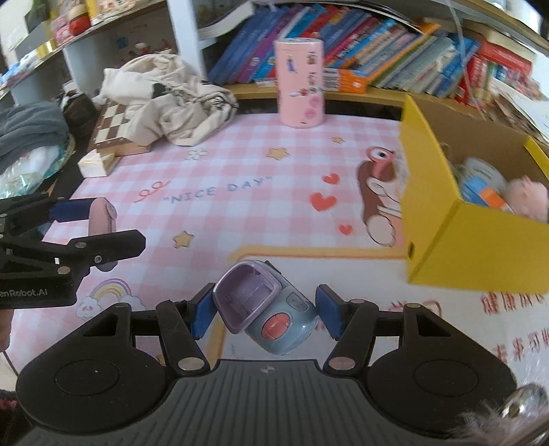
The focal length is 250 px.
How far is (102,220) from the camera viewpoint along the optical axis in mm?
163

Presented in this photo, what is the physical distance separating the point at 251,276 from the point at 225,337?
12.1cm

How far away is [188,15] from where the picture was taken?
0.344 meters

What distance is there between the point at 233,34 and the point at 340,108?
11.68 inches

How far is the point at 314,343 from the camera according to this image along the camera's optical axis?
0.205m

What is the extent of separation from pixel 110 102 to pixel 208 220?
16.20 inches

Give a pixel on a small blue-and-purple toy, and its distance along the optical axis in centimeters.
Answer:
(264,309), 11.6 centimeters

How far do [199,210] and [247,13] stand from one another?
0.402m

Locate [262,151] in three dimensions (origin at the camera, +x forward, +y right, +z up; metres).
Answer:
(0.402, -0.004, 0.125)

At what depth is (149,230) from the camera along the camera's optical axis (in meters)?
0.311

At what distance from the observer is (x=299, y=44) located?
32.4 centimetres

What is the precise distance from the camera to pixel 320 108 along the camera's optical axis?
422mm

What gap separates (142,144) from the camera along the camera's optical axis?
411 mm

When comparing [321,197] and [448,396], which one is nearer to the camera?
[448,396]

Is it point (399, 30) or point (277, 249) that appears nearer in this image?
point (277, 249)

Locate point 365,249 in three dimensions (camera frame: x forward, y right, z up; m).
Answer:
(0.261, 0.108, -0.023)

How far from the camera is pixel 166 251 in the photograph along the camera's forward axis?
286 mm

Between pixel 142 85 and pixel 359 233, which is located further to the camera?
pixel 142 85
